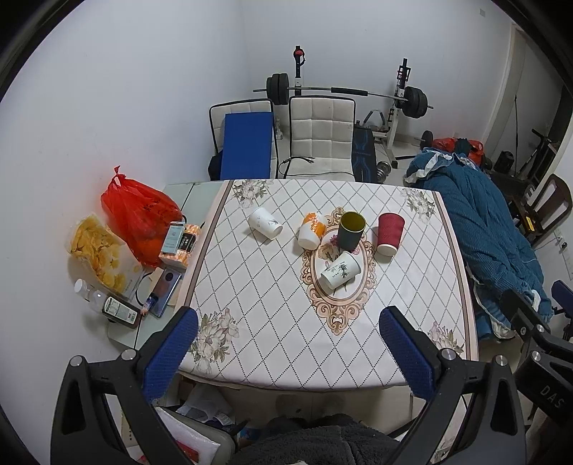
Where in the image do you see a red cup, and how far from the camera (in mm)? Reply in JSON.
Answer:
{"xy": [389, 238], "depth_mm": 580}

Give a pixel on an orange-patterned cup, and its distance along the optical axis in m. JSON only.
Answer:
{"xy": [312, 231], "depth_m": 0.603}

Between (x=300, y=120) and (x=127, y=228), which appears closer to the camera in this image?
(x=127, y=228)

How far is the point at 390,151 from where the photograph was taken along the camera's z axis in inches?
81.21

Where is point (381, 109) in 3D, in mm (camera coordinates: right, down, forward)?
(1025, -1460, 1926)

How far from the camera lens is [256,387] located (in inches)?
18.46

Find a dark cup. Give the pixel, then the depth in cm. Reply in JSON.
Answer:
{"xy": [351, 231], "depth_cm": 55.3}

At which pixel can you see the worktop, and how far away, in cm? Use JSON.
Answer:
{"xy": [272, 322], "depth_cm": 53.6}

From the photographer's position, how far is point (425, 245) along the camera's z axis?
629 millimetres

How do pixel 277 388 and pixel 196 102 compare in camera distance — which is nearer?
pixel 277 388

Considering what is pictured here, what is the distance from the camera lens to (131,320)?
0.499m

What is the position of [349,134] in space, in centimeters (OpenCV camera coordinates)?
(38.7, -68.2, 122.9)

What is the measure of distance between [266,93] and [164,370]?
84.09 inches

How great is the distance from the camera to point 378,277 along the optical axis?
585 mm

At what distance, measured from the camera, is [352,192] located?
768 millimetres

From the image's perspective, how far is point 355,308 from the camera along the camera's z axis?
0.541 meters

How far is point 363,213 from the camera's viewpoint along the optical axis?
71.3cm

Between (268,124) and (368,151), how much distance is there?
3.606ft

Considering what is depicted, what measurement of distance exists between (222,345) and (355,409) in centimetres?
93.3

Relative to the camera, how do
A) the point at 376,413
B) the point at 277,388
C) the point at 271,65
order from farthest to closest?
the point at 271,65
the point at 376,413
the point at 277,388

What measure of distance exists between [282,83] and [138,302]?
6.357ft
